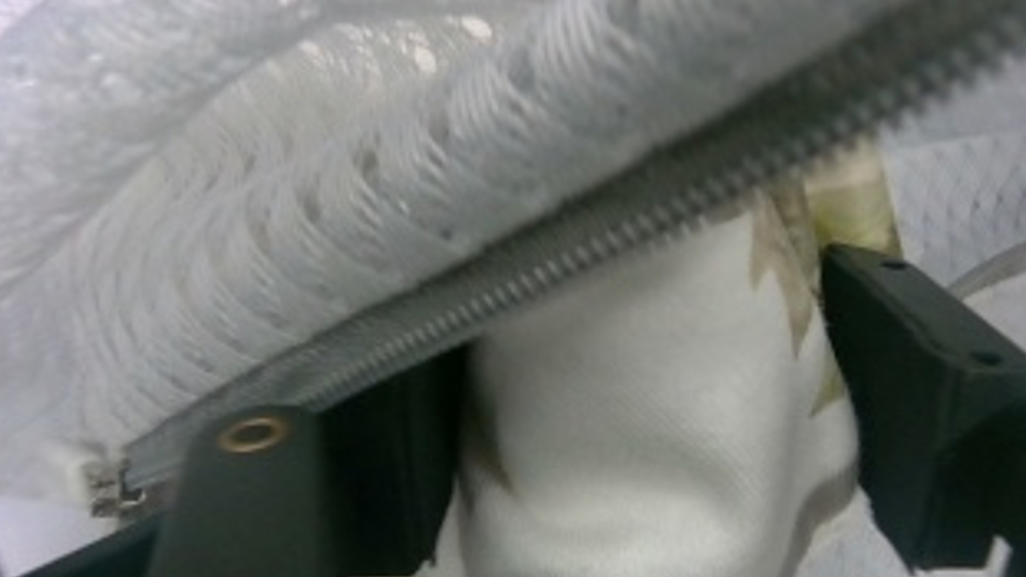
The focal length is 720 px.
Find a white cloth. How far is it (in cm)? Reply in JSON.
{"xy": [644, 453], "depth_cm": 7.4}
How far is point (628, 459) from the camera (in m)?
0.075
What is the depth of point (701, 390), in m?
0.073
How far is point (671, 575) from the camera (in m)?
0.072
